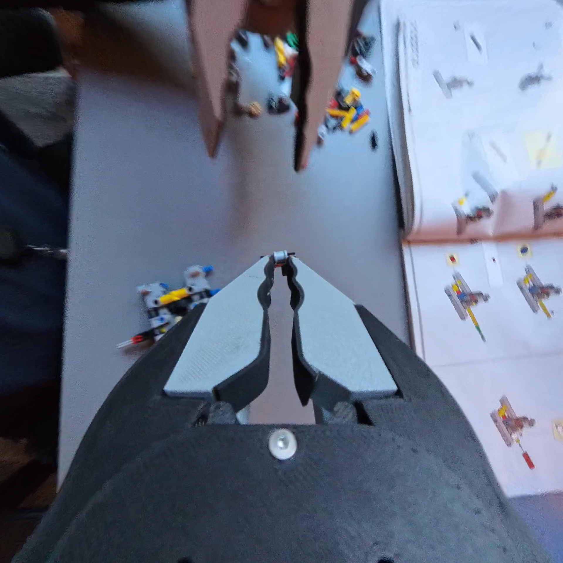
<question>Which is at less depth: the open instruction booklet at (487, 274) or the spot at pixel (362, 403)? Answer in a sentence.</question>
<answer>I'd say the spot at pixel (362, 403).</answer>
<question>Tell me how far into the scene the spot at pixel (36, 244) sits, measured from the camera. In inches, please. Tell me briefly.</question>
<answer>9.6 inches or so.</answer>
<question>Distance of the open instruction booklet at (487, 274) relative to the spot at pixel (168, 191) in inches? Tell me briefly.</question>
<answer>Looks like 13.1 inches.</answer>
<question>Work out how far the spot at pixel (168, 191) is from the camera's viewpoint. In inches, please. Tell me briefly.</question>
<answer>9.4 inches from the camera.</answer>
<question>How far does the spot at pixel (259, 331) lie from the point of view of this shot in inches? Tell me briefly.</question>
<answer>Roughly 3.3 inches from the viewpoint.</answer>
